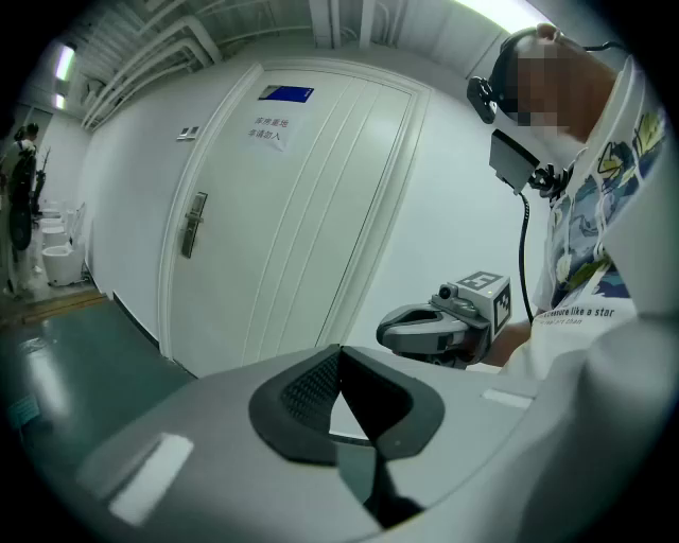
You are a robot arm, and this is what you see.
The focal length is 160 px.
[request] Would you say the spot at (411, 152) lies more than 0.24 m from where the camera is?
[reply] Yes
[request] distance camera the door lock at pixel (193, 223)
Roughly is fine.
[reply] 0.59 m
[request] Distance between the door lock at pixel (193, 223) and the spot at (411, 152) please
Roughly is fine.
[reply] 1.03 m
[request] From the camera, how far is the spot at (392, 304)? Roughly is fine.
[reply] 0.59 m
